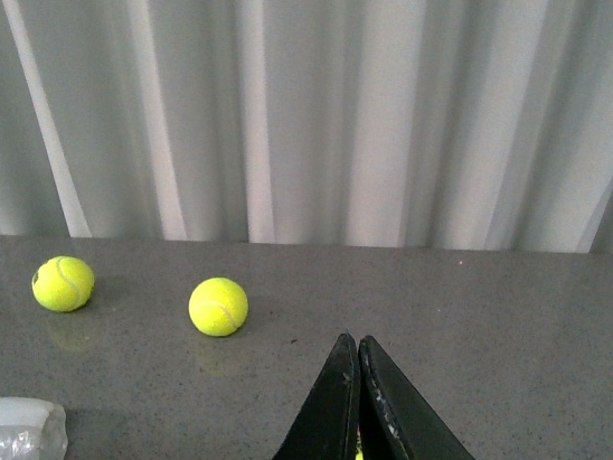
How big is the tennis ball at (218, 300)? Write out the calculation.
Real size ≈ 6.6 cm
Edges: (218, 278), (218, 336)
Apparent size = 336 − 278 = 58 px
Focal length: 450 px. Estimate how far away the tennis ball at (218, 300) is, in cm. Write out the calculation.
Depth = focal length × real size ÷ apparent size = 450 × 6.6 ÷ 58 = 51.2 cm
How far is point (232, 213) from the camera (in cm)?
72.6
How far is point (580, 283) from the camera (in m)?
0.644
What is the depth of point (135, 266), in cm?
65.2
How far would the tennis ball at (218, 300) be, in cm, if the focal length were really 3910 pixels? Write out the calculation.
Depth = focal length × real size ÷ apparent size = 3910 × 6.6 ÷ 58 = 444.9 cm
